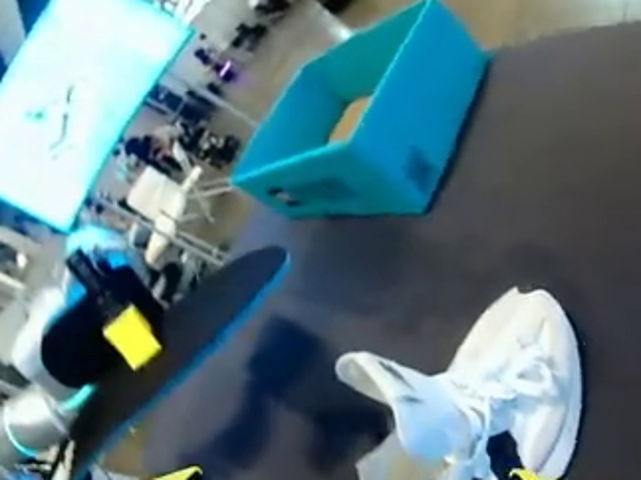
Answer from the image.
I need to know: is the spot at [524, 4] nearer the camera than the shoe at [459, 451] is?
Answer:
nope
